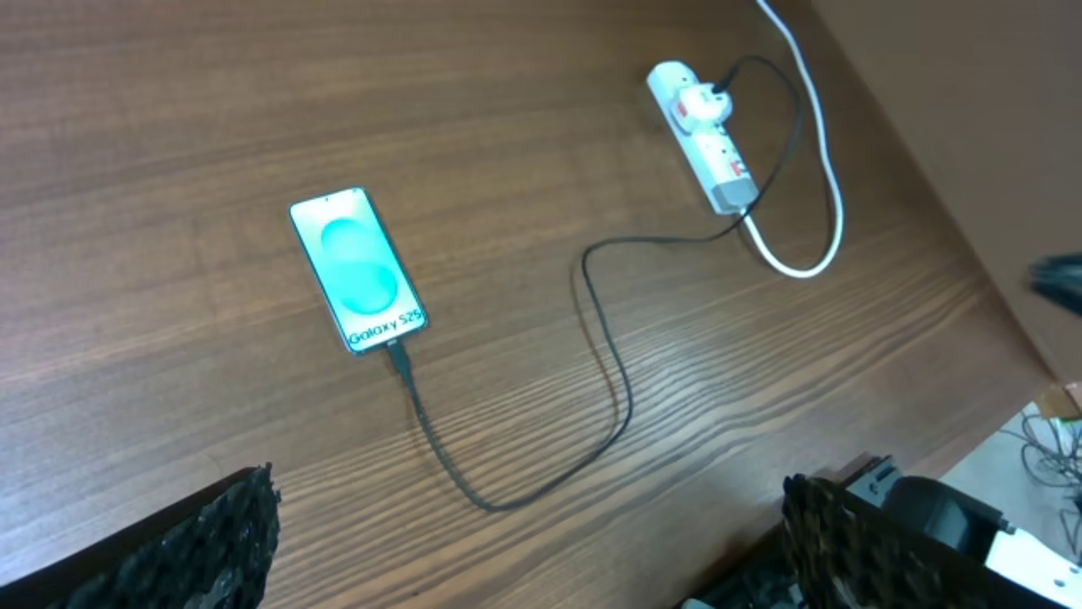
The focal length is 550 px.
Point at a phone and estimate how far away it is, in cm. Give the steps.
Pixel: (374, 303)
Opposite edges: (325, 194), (390, 339)
Apparent size = √((390 − 325)² + (339 − 194)²) = 159 px
Real size ≈ 14.4 cm
Depth = focal length × real size ÷ apparent size = 550 × 14.4 ÷ 159 = 49.8 cm
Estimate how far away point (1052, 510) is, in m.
1.526
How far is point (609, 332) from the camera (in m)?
0.542
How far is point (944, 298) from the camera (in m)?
0.742
